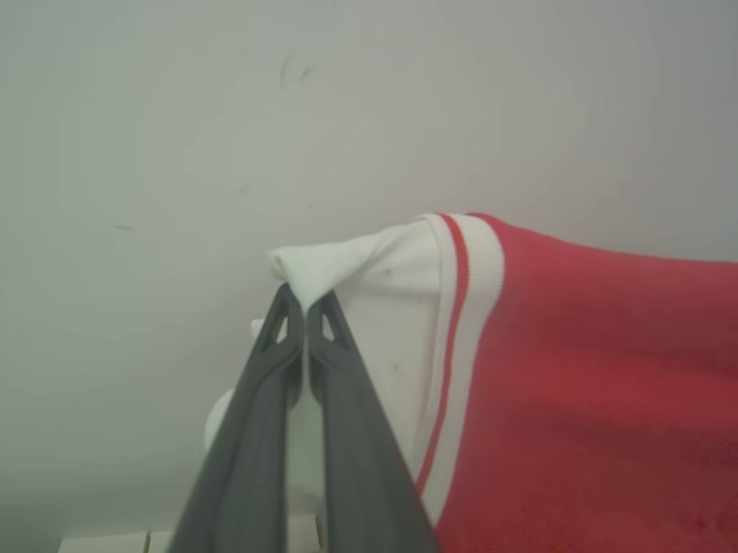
1. From where this photo was taken, how far away is the spot at (273, 84)? (Unit: centimeters)
approximately 20.5cm
2. Give me the range from the camera to the spot at (260, 149). (Unit: centimeters)
approximately 21.9cm
3. Determine whether the spot at (92, 369) is located at a distance greater than 36cm from the camera. Reply YES or NO.
NO
4. Need depth of the spot at (407, 201) from the camera. (Unit: centimeters)
approximately 25.3cm
5. Not the pixel distance, the real one: how far is the spot at (407, 201) from the spot at (376, 94)? (Unit: centimeters)
approximately 7.0cm
6. Please tell me whether the spot at (713, 252) or the spot at (376, 94) is farther from the camera.
the spot at (713, 252)
